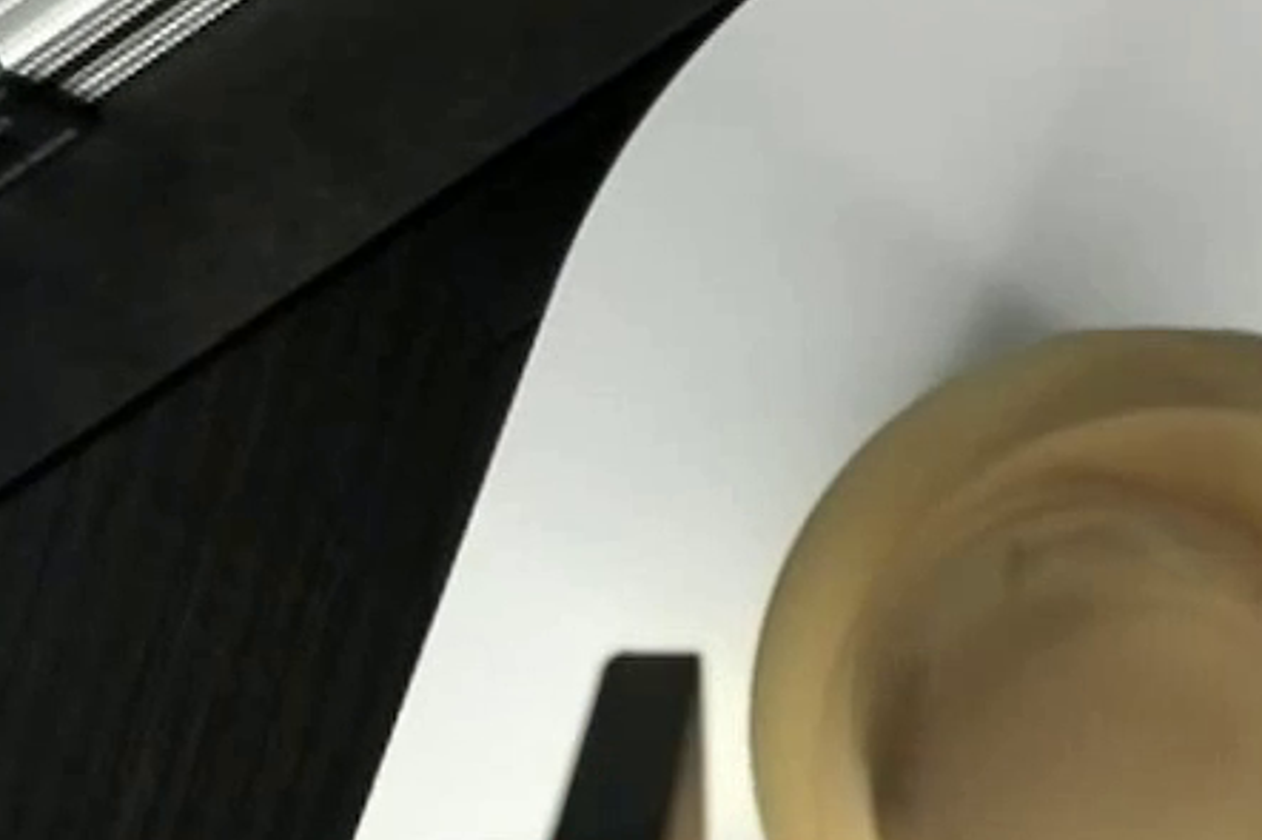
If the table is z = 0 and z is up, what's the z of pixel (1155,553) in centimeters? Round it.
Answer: roughly 26 cm
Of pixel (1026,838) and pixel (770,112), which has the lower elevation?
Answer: pixel (770,112)
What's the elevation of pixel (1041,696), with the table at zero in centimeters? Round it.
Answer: roughly 26 cm
